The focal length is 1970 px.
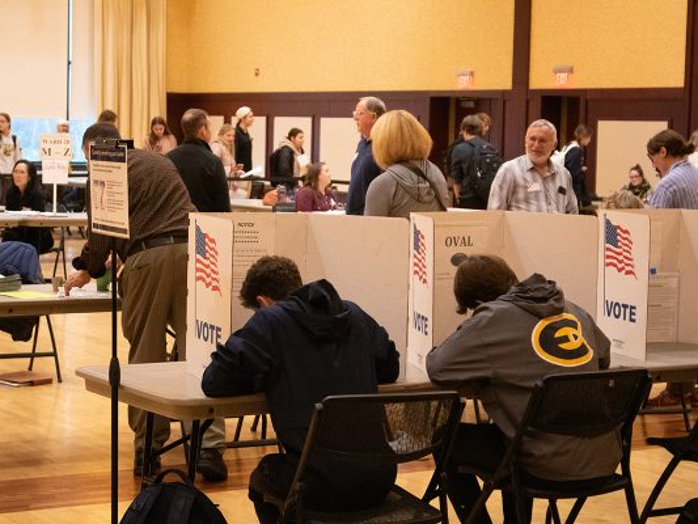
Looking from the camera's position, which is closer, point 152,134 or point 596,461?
point 596,461

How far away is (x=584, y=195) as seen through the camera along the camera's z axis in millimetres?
18834

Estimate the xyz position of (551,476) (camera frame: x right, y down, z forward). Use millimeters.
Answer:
(554, 585, 5372)

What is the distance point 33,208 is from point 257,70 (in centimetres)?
1238

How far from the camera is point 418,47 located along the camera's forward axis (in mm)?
23407

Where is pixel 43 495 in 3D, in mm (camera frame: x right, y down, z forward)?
(-1119, 857, 7202)

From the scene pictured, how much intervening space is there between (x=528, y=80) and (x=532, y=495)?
16.1m

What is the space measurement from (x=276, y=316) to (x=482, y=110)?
17.6 metres

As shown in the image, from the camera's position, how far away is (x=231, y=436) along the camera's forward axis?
875 cm

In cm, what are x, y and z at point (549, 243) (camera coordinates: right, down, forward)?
(68, -6, 673)

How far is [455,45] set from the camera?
890 inches

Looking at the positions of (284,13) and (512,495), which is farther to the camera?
(284,13)

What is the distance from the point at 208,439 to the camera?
7818mm

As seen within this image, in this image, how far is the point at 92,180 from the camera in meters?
5.64

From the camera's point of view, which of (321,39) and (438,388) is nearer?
(438,388)

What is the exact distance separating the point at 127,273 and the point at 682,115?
12147mm

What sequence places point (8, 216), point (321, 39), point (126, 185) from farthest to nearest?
point (321, 39)
point (8, 216)
point (126, 185)

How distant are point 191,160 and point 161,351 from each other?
1.45 meters

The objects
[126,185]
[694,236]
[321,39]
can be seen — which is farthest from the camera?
[321,39]

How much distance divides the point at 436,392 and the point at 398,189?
2.97m

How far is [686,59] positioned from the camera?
18699mm

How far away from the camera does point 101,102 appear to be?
2767cm

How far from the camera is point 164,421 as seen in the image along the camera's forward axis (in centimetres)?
761
